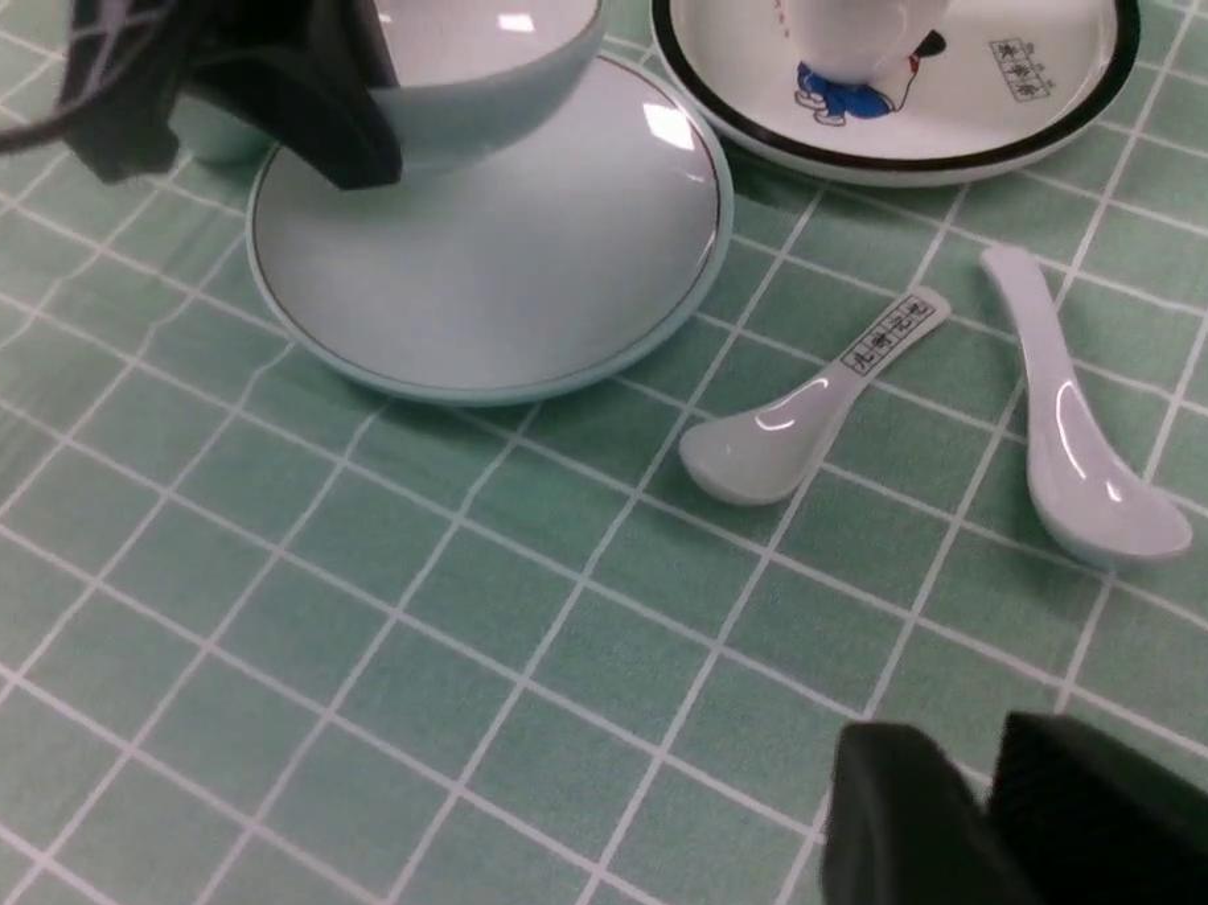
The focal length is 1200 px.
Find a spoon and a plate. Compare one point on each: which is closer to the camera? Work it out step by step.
Spoon: at (1114, 523), depth ≈ 37.2 cm
Plate: at (1015, 70), depth ≈ 48.8 cm
Depths: 37.2 < 48.8
Answer: spoon
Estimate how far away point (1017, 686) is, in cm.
36.6
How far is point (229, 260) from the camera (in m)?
0.473
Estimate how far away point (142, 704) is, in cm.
38.1
